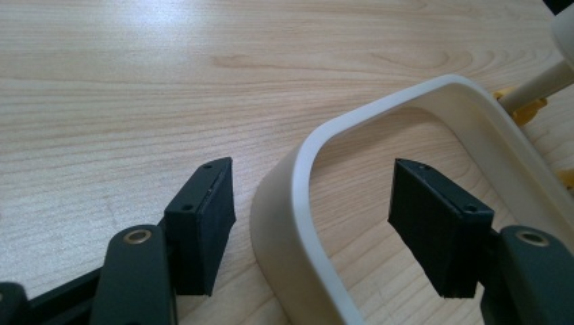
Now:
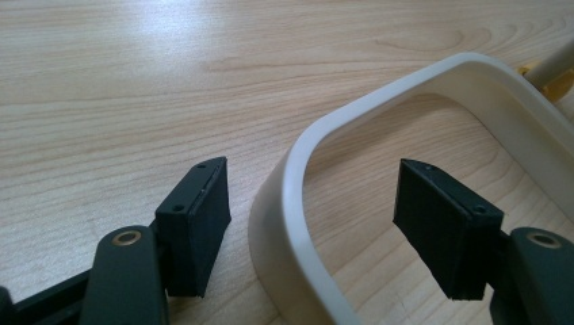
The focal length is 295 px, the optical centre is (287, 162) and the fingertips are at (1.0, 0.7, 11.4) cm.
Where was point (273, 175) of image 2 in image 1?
[278, 169]
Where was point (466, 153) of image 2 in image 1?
[443, 165]
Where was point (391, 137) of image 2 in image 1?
[380, 144]
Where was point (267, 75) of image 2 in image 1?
[273, 75]
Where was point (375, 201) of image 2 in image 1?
[363, 200]
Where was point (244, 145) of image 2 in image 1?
[249, 139]
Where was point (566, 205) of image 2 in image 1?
[522, 217]
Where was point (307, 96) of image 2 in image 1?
[308, 99]
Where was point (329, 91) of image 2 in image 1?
[328, 96]
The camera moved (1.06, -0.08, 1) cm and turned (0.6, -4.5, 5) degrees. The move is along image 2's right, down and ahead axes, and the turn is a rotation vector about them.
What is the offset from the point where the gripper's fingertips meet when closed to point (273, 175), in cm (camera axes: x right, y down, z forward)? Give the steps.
In image 1: (278, 169)
Lens distortion: small
Corrected for the turn = (278, 169) rotated by (-0.6, 4.5, -5) degrees = (302, 172)
Parallax in x = 302 - 273 = 29 px
Pixels from centre = 302 - 287 = 15 px
Depth = (focal length * move right - pixels from centre * move ahead) / parallax = (295 * 1.06 - 15 * 1) / 29 = (312.7 - 15) / 29 = 297.7 / 29 = 10.3 cm
Right of the camera = (x - centre x) * depth / focal length = (273 - 287) * 10.3 / 295 = -0.5 cm
Down from the camera = (y - centre y) * depth / focal length = (175 - 162) * 10.3 / 295 = 0.5 cm
Offset = (right, down, depth) - fingertips = (-0.5, 0.5, 10.3) - (1.0, 0.7, 11.4) = (-1.5, -0.2, -1.1) cm
Between the fingers? yes
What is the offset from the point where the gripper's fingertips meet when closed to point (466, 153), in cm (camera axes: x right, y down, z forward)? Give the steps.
In image 1: (443, 165)
Lens distortion: small
Corrected for the turn = (443, 165) rotated by (-0.6, 4.5, -5) degrees = (474, 153)
Parallax in x = 474 - 466 = 8 px, too small to triangulate
Depth by eye ~ 16.7 cm
Right of the camera ~ 10.3 cm
Down from the camera ~ -0.5 cm
Offset = (right, down, depth) - fingertips = (10.3, -0.5, 16.7) - (1.0, 0.7, 11.4) = (9.3, -1.2, 5.3) cm
Between the fingers? no
